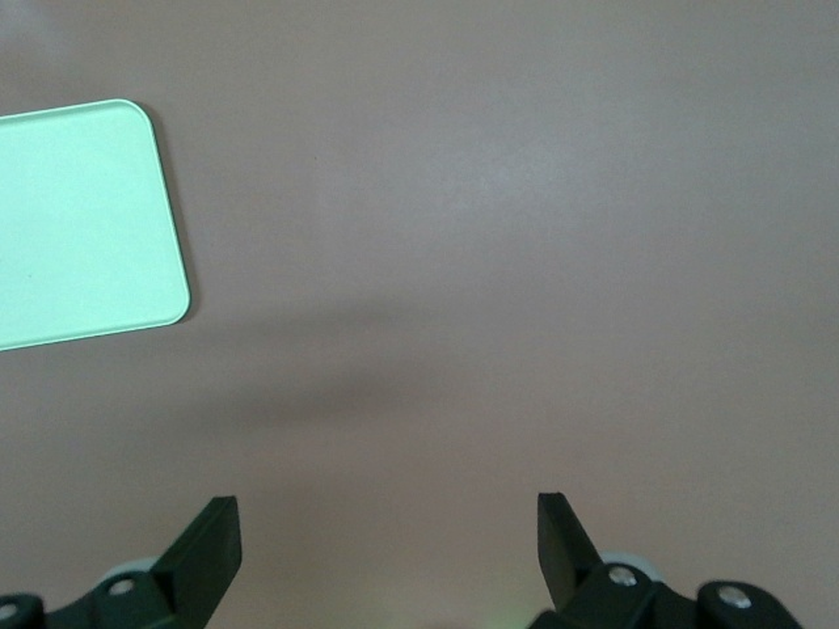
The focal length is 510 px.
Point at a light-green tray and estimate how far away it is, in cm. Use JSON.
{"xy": [92, 265], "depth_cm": 61.0}
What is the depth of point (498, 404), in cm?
63.7
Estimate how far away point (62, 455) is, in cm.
65.0
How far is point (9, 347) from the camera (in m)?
0.625
